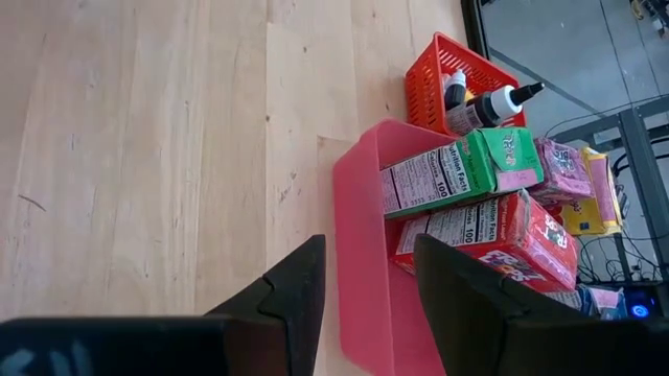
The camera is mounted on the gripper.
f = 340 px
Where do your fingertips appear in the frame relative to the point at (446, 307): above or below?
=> The fingertips appear above the point at (446, 307) in the frame.
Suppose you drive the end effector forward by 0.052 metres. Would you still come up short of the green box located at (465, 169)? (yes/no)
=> yes
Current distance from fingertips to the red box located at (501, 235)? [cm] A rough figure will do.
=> 14 centimetres in a straight line.
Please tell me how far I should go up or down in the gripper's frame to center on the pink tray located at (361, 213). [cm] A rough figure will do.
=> Move the gripper 5 centimetres down.
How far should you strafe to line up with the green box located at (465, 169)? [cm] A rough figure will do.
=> About 7 centimetres to the right, I think.
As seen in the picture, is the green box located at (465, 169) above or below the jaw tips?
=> In the picture, the green box located at (465, 169) is above the jaw tips.
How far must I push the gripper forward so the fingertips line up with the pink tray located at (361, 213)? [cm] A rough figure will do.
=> About 13 centimetres.
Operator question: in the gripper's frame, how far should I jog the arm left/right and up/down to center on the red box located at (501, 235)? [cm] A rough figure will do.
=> It's 9 centimetres to the right and 5 centimetres down in the gripper's frame.
